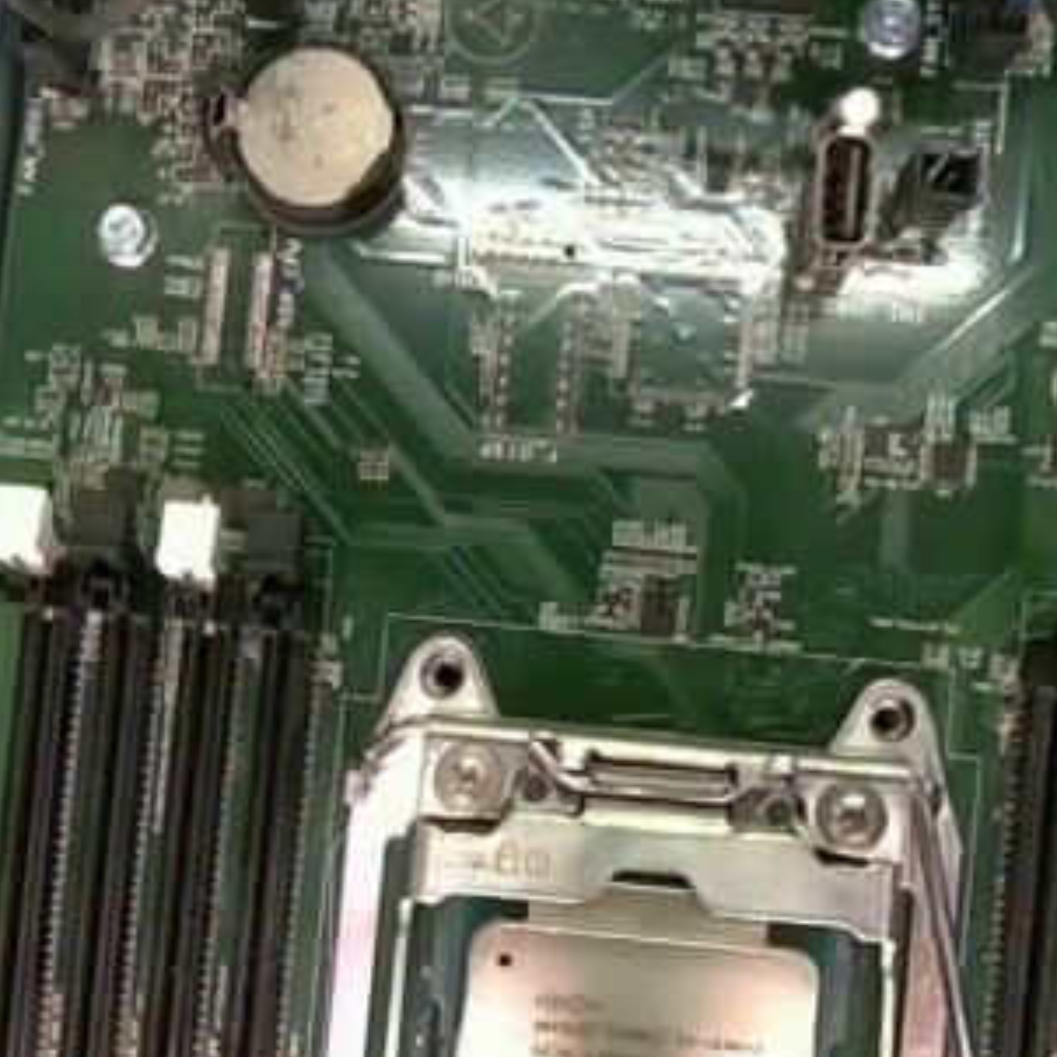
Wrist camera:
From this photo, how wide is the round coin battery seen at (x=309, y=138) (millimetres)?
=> 22
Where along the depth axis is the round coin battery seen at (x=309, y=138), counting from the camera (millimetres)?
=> 170
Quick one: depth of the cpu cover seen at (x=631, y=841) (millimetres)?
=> 166
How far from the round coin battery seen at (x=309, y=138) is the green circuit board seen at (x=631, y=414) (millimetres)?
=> 52
